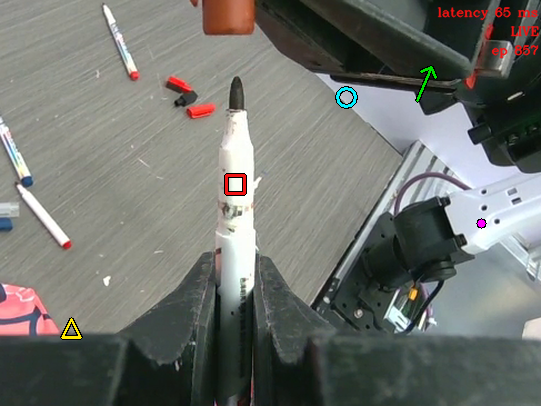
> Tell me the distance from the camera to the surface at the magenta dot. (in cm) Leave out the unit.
46.6
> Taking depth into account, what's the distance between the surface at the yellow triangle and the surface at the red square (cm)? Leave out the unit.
36.6
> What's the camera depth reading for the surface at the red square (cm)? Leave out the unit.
9.8
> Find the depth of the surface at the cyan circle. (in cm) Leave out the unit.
78.1
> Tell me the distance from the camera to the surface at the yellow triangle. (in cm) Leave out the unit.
39.3
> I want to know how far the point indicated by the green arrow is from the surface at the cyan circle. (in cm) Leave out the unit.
67.9
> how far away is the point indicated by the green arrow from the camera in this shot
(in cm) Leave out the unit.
12.4
